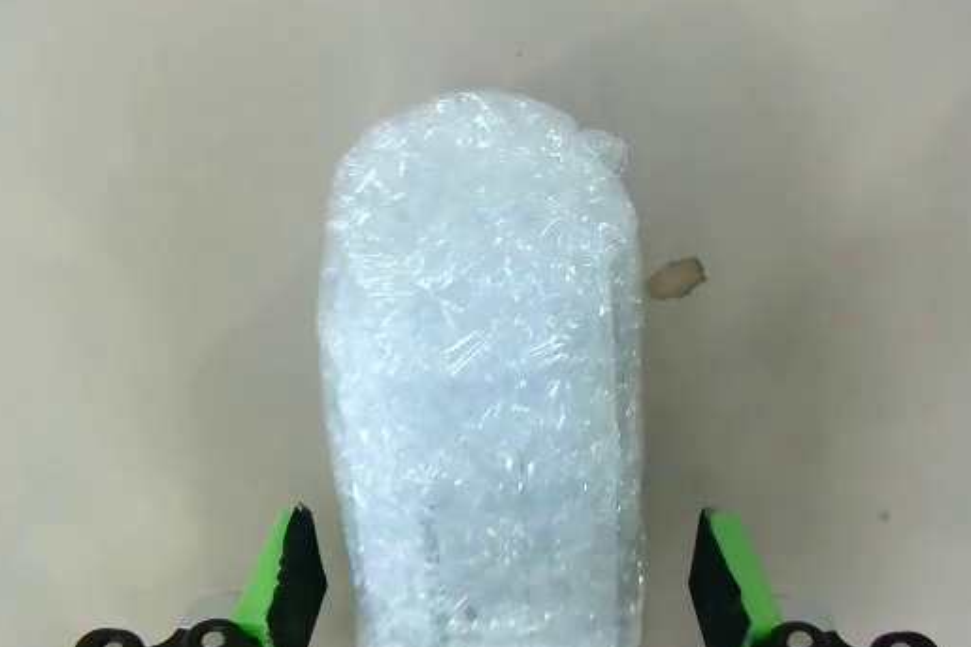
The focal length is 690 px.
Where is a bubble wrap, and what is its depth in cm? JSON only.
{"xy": [479, 304], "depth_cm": 10.3}
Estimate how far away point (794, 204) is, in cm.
16.6
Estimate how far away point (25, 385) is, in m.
0.215
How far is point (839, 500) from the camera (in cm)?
17.5
